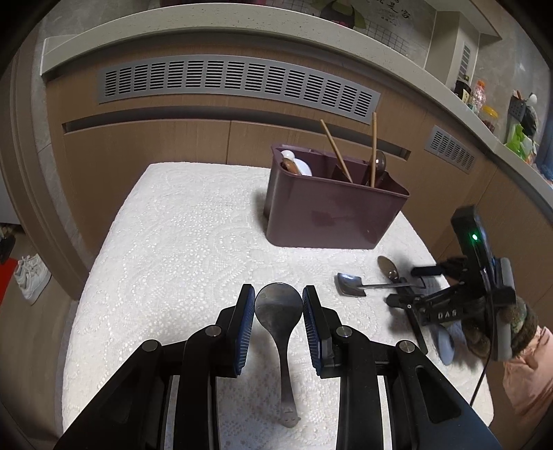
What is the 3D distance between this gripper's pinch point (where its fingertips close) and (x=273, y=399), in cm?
10.7

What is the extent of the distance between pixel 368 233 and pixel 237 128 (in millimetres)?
308

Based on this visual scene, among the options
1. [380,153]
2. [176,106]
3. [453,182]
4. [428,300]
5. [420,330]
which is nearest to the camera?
[428,300]

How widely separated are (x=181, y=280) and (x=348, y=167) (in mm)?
266

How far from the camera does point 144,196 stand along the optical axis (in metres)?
0.29

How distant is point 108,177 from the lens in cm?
38.3

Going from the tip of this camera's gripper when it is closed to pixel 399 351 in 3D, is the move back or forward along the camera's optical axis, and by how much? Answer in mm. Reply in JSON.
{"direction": "back", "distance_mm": 72}

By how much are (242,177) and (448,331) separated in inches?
17.43

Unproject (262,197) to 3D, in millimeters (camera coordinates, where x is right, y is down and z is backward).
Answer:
(-25, -60, -350)

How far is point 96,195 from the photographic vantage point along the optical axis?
0.40 m

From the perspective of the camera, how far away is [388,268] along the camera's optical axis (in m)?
0.29

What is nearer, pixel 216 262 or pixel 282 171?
pixel 282 171

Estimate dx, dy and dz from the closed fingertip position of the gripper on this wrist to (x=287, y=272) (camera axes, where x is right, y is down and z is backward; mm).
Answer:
(12, 11, -118)

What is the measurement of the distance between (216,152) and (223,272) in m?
0.28

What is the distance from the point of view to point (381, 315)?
0.23 meters

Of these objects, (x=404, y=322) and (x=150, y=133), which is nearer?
(x=404, y=322)

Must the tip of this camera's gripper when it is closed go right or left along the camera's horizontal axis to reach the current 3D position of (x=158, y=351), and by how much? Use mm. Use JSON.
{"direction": "left", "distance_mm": 42}

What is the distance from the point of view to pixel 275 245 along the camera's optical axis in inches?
10.87

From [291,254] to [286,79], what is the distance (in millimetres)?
313

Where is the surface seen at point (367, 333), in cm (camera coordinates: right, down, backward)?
(10.2, 11.2, -20.4)

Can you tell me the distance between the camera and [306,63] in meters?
0.30

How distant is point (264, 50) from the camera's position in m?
0.27

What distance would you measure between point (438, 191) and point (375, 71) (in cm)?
44.6

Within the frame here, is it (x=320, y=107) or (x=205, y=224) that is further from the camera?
(x=320, y=107)

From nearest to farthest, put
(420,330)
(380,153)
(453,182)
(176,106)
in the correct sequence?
(420,330), (380,153), (176,106), (453,182)

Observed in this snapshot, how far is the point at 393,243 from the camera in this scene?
33.8 cm

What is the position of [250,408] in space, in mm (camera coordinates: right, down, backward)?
(-23, 144, -132)
